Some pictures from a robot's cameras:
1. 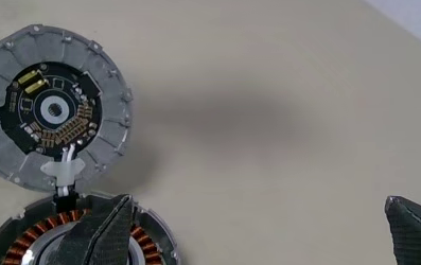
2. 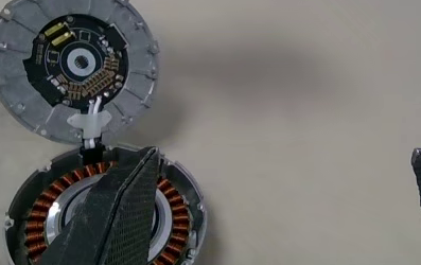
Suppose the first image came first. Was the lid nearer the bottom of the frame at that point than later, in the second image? yes
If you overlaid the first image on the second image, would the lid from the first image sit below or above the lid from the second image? below
